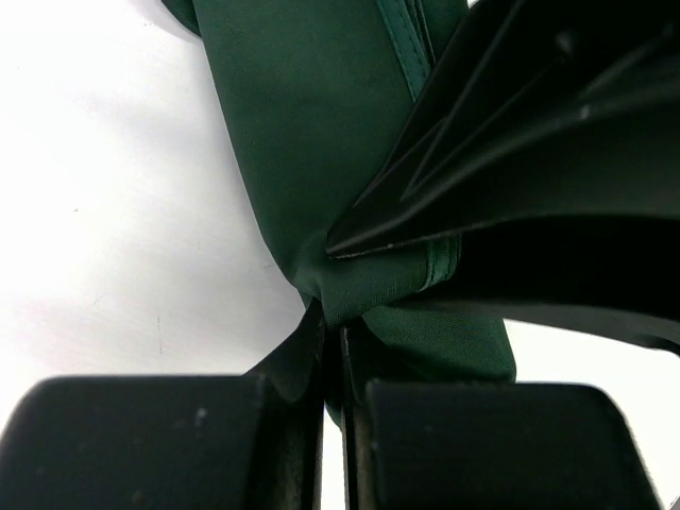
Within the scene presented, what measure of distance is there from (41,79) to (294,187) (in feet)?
0.327

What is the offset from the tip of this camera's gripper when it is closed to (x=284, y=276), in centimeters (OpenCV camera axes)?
(-1.9, -1.0, 1.7)

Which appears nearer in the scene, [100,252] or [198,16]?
[198,16]

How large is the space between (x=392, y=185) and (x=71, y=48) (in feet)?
0.426

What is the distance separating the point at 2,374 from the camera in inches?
6.75

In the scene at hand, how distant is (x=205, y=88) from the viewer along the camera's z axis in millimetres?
151

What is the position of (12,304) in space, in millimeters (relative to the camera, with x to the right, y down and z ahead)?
(-132, 19, 165)

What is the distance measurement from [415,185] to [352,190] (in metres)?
0.051

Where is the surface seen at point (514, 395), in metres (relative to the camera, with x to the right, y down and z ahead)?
(0.014, 0.011, 0.034)

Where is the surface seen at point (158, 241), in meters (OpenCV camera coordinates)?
(-0.071, -0.006, 0.162)

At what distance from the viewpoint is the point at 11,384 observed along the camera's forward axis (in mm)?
172

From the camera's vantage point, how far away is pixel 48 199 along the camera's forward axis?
15.7 centimetres

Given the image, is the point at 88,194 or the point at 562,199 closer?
the point at 562,199

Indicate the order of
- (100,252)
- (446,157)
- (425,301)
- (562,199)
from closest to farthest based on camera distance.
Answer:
1. (562,199)
2. (446,157)
3. (425,301)
4. (100,252)

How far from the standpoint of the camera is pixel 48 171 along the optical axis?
155mm

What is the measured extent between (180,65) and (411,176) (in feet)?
0.343

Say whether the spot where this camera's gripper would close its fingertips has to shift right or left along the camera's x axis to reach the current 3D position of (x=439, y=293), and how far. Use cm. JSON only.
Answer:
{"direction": "right", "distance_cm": 3.0}

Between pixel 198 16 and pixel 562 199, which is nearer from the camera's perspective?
pixel 562 199

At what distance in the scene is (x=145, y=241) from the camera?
16.2 centimetres

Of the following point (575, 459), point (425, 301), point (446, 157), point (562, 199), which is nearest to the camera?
point (575, 459)

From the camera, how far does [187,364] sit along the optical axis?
173 millimetres

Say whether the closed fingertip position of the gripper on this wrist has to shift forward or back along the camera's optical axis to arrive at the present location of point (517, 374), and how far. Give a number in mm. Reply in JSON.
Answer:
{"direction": "forward", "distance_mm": 29}

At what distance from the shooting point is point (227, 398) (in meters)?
0.033

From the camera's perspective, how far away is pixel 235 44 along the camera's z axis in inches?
5.45

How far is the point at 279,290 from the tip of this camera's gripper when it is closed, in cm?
2.8

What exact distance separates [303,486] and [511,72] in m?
0.088
